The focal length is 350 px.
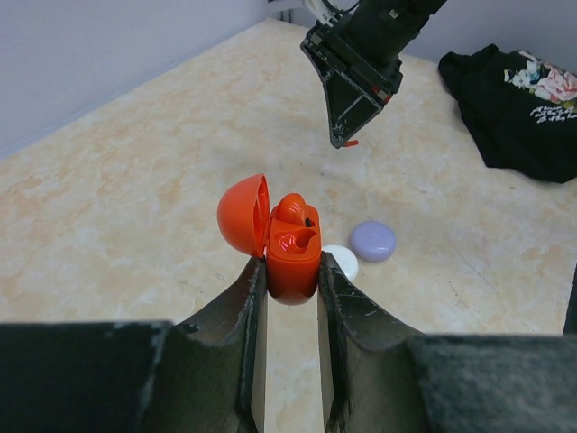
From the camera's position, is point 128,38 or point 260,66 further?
point 260,66

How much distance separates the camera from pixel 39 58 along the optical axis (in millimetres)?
498

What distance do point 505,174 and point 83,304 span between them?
1.754 ft

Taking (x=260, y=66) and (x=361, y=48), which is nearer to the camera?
(x=361, y=48)

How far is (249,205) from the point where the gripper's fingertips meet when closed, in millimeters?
39

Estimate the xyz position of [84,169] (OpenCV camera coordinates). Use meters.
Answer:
(-0.290, -0.066, 0.485)

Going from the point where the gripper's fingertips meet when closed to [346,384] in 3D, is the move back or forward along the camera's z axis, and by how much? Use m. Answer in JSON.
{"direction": "back", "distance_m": 0.076}

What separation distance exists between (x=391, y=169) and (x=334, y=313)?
0.420 m

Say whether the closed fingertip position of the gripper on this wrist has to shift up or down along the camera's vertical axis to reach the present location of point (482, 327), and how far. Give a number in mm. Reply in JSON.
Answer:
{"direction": "down", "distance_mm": 87}

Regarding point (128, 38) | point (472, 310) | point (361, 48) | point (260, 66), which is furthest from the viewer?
point (260, 66)

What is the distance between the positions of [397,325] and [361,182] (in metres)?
0.398

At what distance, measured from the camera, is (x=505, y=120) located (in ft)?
1.592

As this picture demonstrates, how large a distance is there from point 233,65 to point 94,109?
0.867 ft

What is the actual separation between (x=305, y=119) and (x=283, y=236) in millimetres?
458

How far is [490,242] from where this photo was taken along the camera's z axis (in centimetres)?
40.1

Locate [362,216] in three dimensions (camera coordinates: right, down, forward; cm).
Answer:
(8.4, -0.1, 42.7)

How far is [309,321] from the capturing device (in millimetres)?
340

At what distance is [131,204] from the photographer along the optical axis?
442 mm

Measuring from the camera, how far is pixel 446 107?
0.580 metres

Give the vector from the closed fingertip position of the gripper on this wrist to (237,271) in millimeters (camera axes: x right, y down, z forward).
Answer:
(-60, 40, 228)

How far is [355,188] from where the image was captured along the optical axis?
0.457m

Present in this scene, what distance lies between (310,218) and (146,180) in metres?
0.386

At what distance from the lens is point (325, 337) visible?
113 millimetres

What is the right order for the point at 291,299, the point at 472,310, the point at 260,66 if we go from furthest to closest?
the point at 260,66
the point at 472,310
the point at 291,299

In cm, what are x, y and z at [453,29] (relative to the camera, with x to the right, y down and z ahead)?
(31.0, -36.3, 67.5)

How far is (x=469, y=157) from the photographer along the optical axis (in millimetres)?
498

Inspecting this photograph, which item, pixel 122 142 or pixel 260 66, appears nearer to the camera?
pixel 122 142
